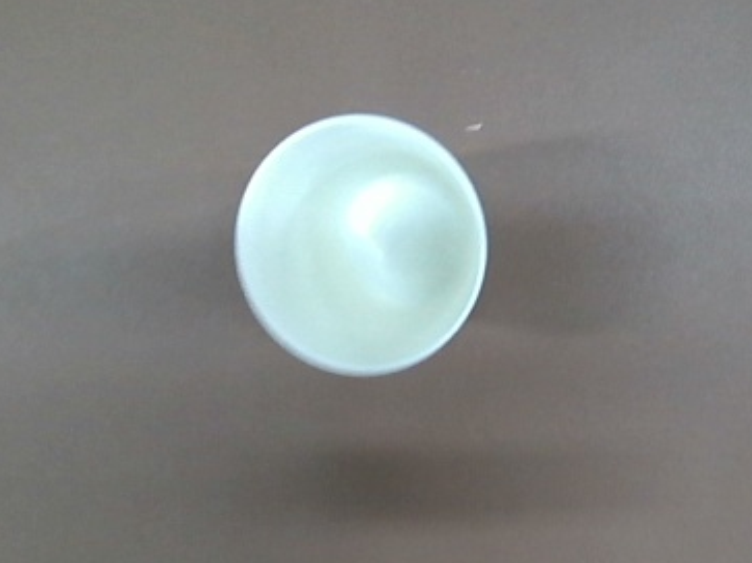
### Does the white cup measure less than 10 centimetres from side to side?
Yes

